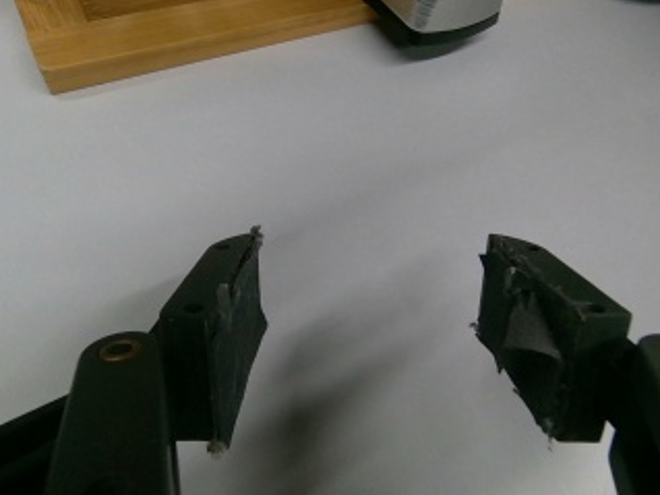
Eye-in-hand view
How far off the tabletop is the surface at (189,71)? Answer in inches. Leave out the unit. 0.0
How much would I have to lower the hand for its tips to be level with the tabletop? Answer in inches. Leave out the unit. 1.0
